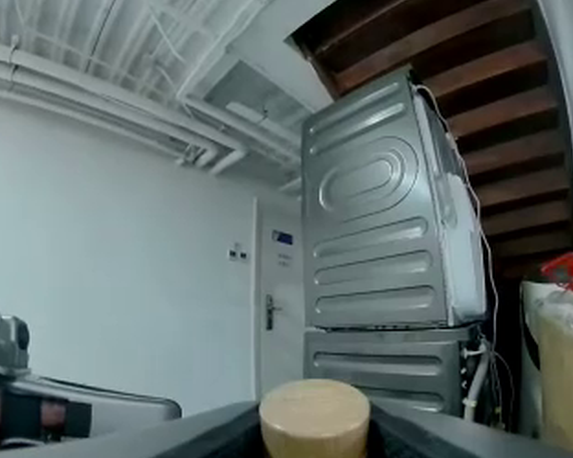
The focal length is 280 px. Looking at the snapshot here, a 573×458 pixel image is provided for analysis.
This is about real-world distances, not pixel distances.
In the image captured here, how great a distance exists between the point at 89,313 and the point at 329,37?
7.629ft

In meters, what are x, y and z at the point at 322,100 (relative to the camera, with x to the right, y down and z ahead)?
(0.241, -0.922, 1.899)

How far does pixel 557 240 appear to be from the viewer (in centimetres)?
156.8

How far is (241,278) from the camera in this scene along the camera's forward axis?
8.320 feet

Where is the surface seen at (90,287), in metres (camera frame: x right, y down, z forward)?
(-1.360, 0.374, 1.707)

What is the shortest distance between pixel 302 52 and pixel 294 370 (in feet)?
9.03

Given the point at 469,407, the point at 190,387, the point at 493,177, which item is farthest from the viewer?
the point at 190,387

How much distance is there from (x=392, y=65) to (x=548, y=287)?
4.567 ft

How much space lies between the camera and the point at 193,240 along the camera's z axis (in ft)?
7.65

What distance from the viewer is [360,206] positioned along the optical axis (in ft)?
2.75

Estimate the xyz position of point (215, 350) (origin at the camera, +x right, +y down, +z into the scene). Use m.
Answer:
(-0.612, 1.007, 2.183)

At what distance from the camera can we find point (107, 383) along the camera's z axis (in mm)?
1582

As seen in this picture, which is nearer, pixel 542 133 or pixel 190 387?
pixel 542 133

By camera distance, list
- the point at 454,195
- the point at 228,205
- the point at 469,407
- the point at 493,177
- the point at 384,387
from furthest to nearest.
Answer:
the point at 228,205 → the point at 493,177 → the point at 454,195 → the point at 384,387 → the point at 469,407

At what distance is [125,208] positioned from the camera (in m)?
2.01

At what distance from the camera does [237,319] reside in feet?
7.88

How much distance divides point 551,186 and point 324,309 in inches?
70.34

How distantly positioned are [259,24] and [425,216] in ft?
4.53

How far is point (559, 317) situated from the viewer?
362 mm

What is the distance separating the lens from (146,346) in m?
1.84

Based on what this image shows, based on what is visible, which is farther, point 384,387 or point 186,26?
point 186,26

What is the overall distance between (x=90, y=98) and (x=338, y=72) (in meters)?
1.67

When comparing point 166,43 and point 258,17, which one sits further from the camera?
point 166,43
